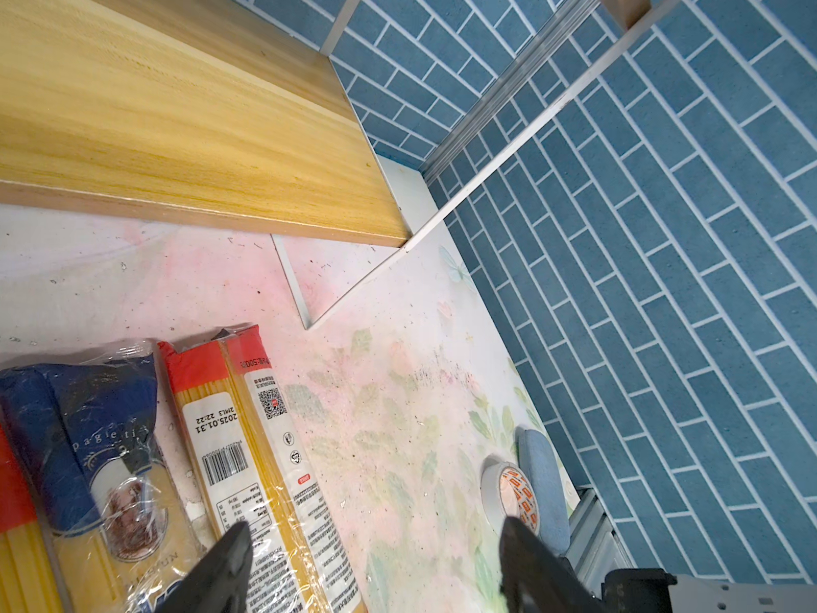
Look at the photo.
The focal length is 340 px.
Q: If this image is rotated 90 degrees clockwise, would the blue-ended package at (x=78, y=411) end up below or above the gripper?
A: above
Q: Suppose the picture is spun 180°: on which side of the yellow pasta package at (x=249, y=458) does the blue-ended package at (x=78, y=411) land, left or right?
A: right
